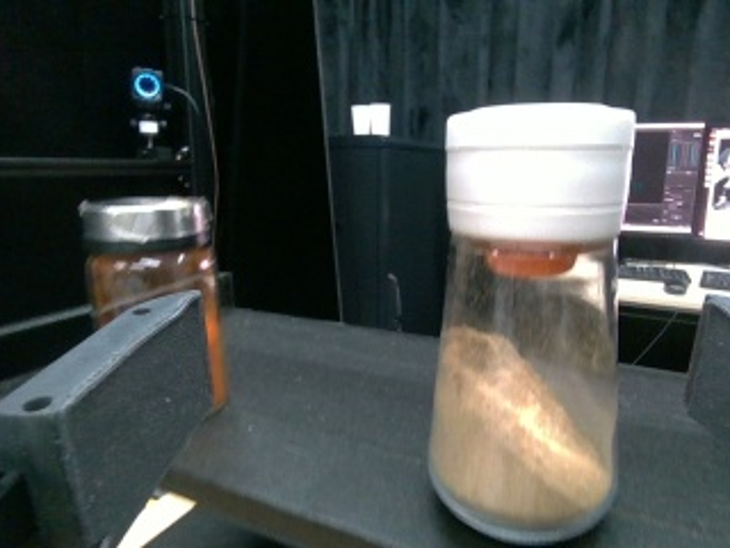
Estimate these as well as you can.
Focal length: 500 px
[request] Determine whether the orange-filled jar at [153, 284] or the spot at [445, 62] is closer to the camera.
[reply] the orange-filled jar at [153, 284]
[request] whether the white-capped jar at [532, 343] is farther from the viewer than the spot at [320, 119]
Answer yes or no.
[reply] no
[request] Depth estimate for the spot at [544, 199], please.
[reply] 5.3 inches
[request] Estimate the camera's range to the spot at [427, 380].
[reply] 11.3 inches
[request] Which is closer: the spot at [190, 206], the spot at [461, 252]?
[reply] the spot at [461, 252]
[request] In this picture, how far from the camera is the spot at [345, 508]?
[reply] 7.1 inches
